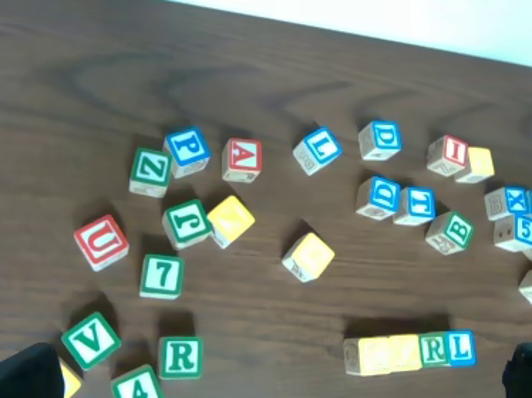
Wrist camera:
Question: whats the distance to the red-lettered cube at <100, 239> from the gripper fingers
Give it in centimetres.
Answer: The gap is 28.7 centimeters.

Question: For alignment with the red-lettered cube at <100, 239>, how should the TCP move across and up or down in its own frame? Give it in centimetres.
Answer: It's 13.5 centimeters to the left and 10.3 centimeters down.

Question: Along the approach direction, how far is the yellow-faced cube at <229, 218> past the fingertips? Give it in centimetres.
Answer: About 27.3 centimeters, forward only.

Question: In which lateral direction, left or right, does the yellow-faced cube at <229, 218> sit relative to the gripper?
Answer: Left, no doubt.

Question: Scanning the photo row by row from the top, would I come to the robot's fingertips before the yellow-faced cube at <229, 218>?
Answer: No.

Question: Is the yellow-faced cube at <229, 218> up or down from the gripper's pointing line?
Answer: It's down.

